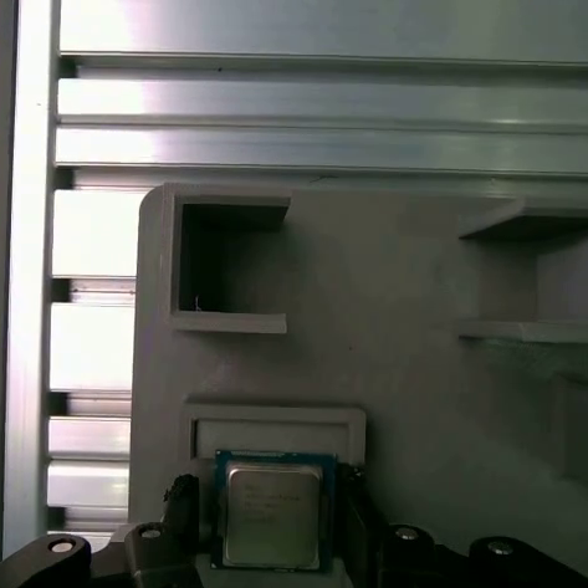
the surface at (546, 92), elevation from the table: 0.000 m.
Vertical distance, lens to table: 0.174 m.
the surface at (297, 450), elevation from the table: 0.018 m.
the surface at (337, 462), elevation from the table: 0.017 m.
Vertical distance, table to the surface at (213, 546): 0.020 m.
